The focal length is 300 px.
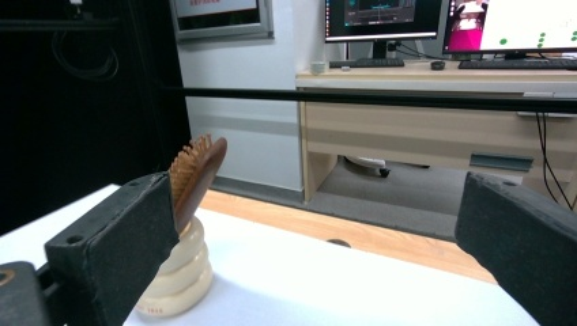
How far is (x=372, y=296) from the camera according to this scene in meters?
0.36

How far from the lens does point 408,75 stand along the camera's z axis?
4.061 ft

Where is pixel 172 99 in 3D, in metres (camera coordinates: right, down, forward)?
(-0.601, -0.328, 1.535)

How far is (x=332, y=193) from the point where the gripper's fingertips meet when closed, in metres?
1.74

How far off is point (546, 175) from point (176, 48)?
1716 mm

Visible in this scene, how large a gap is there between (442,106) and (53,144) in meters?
1.59

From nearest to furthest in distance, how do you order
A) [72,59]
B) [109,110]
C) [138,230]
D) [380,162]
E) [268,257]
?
[138,230], [268,257], [72,59], [109,110], [380,162]

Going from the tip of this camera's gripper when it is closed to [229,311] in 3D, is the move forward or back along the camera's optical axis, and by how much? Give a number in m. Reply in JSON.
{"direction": "forward", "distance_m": 0.246}

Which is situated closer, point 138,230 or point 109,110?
point 138,230

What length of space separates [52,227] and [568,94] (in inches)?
56.95

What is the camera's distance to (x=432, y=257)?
44.3cm

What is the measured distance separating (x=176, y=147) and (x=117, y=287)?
1689 millimetres

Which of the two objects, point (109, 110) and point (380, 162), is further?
point (380, 162)

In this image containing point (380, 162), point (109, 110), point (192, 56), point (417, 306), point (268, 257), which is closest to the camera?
point (417, 306)

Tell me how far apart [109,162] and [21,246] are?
1135 mm

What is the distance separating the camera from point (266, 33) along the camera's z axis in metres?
1.42

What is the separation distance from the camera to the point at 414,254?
1.483 ft

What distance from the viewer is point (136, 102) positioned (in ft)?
5.22

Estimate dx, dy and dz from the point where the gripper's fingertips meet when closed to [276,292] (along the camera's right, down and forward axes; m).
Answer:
(-0.023, 0.161, 0.268)

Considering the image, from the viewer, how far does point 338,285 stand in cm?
38.5

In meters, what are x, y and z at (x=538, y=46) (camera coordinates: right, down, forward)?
(1.074, -0.498, 1.260)

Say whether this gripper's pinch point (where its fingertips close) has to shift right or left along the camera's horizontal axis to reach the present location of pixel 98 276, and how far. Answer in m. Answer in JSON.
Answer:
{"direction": "left", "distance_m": 0.047}

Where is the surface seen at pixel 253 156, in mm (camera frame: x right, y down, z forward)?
(-201, -35, 1761)

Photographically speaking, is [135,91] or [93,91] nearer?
[93,91]

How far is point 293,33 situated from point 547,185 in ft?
4.09

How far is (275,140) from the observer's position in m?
1.65

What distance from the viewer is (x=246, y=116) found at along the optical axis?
5.475ft
